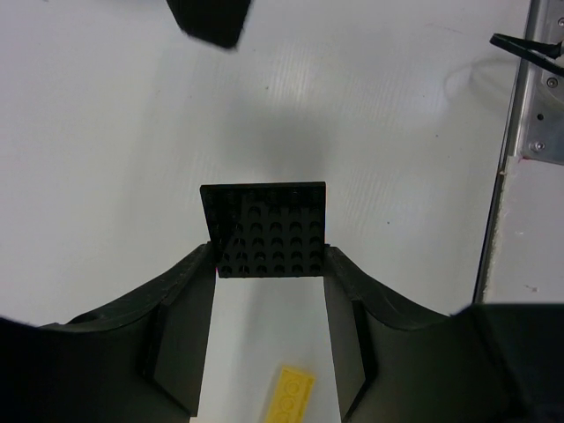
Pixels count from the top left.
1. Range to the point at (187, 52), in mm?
343 mm
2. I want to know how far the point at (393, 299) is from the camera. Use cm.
8.7 cm
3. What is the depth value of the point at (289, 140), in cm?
33.7 cm
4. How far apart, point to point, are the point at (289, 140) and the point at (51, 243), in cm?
25.4 cm
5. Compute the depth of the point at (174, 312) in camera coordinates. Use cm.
8.8 cm
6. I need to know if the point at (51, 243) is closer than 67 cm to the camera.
Yes
